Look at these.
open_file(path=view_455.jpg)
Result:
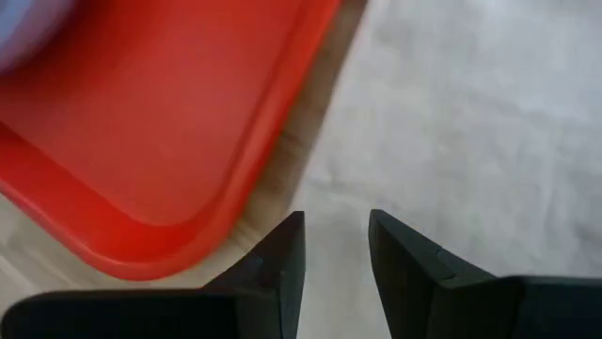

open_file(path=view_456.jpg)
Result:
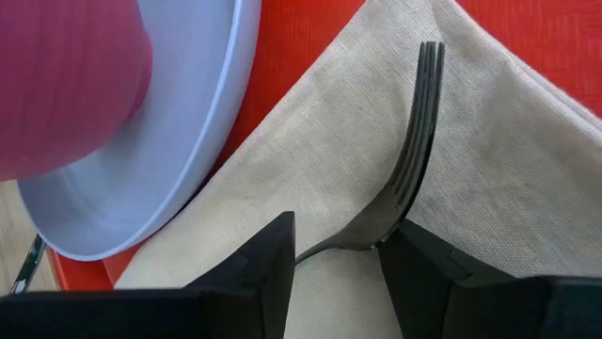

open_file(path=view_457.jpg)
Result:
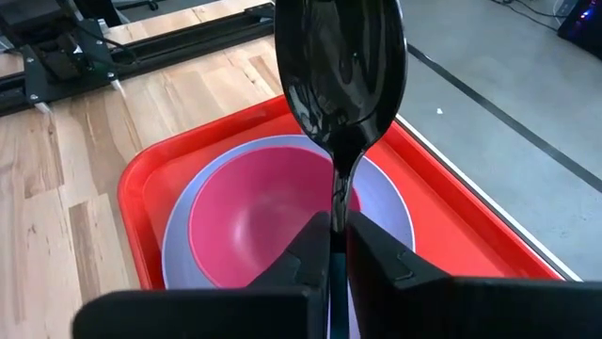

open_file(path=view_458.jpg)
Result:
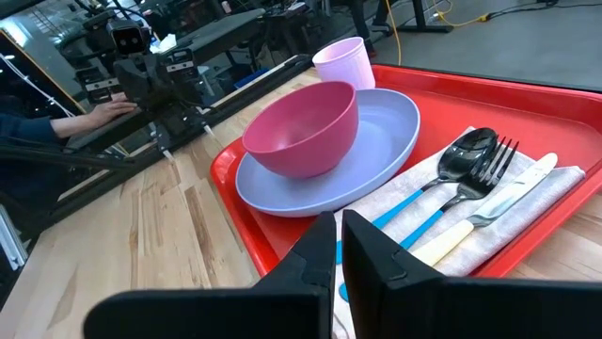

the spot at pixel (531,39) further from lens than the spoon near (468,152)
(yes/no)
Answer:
Yes
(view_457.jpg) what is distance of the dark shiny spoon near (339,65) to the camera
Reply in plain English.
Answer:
9.6 centimetres.
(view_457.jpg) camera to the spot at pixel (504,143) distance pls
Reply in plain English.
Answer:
About 158.1 centimetres.
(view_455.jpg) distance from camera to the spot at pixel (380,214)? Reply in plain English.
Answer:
It's roughly 10.0 centimetres from the lens.
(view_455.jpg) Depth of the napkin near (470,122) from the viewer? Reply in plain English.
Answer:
About 11.5 centimetres.
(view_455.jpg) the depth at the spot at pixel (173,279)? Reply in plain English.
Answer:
The depth is 16.6 centimetres.
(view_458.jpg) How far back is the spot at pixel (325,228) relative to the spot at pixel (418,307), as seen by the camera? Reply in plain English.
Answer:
Roughly 4.4 centimetres farther from the camera.
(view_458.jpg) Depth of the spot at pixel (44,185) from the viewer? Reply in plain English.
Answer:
It's 69.4 centimetres away.
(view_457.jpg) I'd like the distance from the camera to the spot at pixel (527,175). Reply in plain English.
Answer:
I'd estimate 145.3 centimetres.
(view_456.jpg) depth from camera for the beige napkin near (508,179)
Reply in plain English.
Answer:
Maybe 8.4 centimetres.
